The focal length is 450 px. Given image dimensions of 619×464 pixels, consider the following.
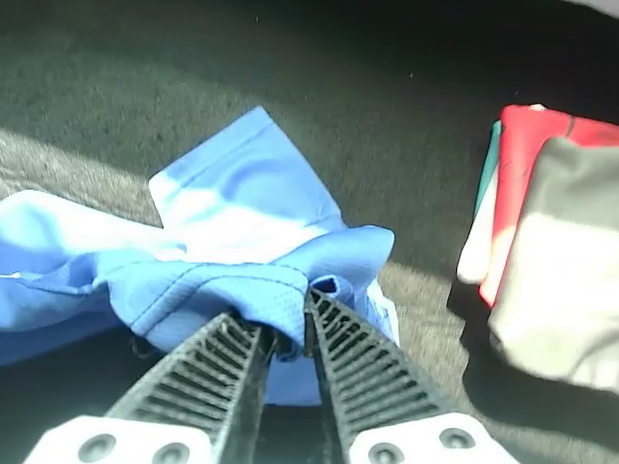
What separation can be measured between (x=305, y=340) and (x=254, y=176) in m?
0.25

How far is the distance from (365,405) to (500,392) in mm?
279

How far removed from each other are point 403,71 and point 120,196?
0.26 metres

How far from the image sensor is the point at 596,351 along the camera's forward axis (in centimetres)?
25.8

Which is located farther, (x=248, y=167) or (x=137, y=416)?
(x=248, y=167)

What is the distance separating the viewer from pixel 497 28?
0.40 meters

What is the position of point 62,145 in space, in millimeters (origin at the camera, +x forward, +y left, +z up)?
(366, 199, 70)

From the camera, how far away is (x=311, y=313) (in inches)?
4.93

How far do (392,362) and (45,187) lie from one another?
1.148ft

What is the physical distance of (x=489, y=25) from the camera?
39.9 centimetres

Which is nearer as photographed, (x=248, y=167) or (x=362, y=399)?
(x=362, y=399)

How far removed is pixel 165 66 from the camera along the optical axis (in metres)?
0.38

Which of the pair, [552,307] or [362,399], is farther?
[552,307]

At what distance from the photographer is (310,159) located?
36.5cm

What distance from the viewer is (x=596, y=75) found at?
0.39m

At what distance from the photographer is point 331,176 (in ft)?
1.19

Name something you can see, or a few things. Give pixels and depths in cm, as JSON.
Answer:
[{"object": "blue shirt", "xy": [233, 231], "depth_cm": 34.7}]

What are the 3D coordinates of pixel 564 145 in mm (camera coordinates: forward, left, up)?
(285, -160, 54)
